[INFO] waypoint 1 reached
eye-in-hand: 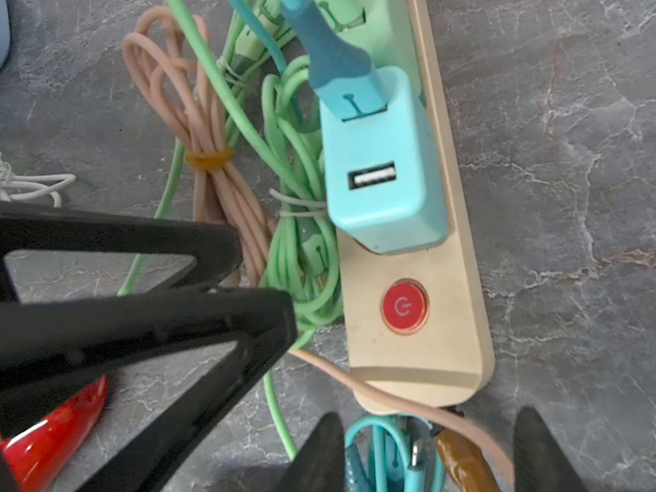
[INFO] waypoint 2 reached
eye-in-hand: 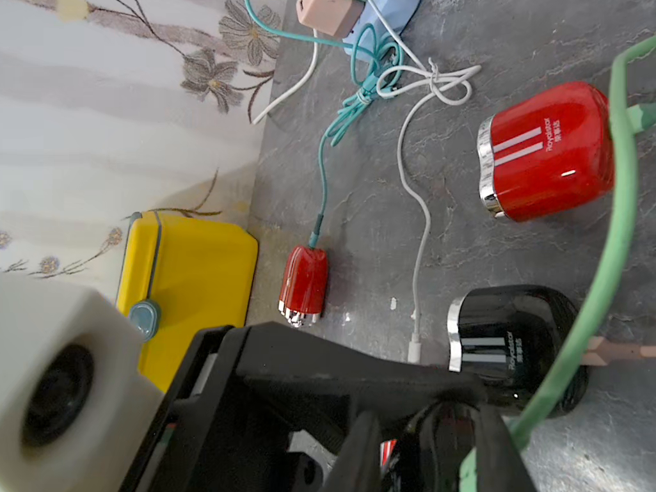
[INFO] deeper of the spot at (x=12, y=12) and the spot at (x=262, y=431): The spot at (x=12, y=12)
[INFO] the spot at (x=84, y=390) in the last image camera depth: 4.2 inches
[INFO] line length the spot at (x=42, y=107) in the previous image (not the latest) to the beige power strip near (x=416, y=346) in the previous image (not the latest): 11.1 inches
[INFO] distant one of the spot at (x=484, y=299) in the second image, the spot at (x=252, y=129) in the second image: The spot at (x=252, y=129) in the second image
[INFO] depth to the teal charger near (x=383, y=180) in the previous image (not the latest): 4.2 inches
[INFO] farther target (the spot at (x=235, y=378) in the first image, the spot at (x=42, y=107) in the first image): The spot at (x=42, y=107) in the first image
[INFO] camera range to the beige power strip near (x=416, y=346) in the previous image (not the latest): 5.1 inches
